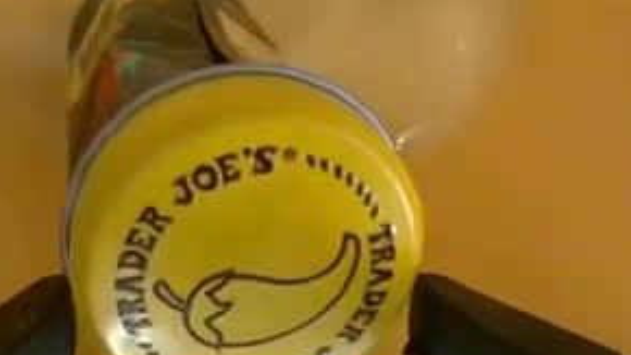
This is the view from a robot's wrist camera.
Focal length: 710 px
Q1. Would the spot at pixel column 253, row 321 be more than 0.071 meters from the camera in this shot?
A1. yep

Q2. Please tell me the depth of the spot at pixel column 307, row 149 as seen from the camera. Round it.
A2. 0.09 meters

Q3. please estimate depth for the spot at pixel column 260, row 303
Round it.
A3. 0.10 meters

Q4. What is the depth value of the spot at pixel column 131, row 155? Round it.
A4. 0.09 meters

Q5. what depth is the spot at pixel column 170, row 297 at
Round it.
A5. 0.09 meters

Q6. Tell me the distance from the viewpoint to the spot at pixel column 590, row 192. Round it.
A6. 0.17 meters

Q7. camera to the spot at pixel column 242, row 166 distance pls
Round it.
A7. 0.09 meters

